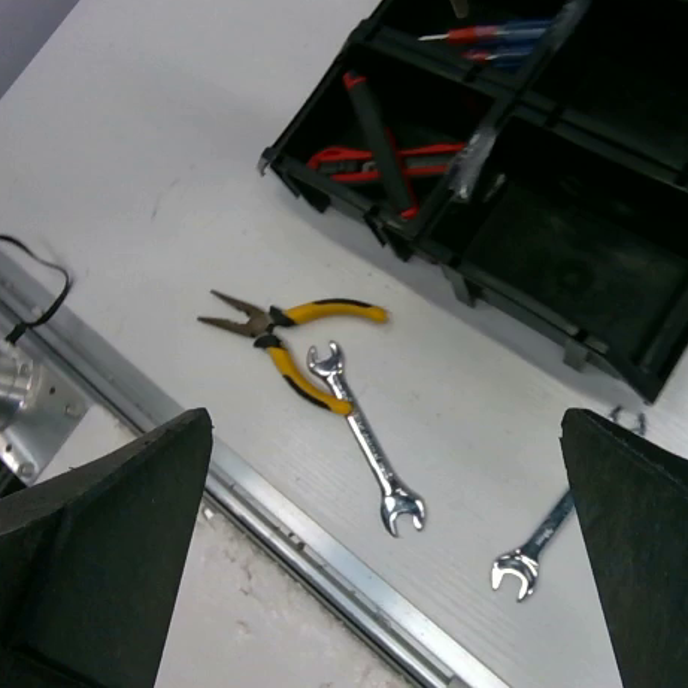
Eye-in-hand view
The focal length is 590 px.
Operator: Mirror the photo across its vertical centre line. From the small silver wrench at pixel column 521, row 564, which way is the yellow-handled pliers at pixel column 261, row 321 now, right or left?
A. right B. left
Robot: A.
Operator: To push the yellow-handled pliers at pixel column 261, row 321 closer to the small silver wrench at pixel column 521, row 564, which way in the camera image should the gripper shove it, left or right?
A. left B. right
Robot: B.
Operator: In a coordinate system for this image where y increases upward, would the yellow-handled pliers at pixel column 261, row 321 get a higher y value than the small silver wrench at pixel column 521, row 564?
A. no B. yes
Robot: B.
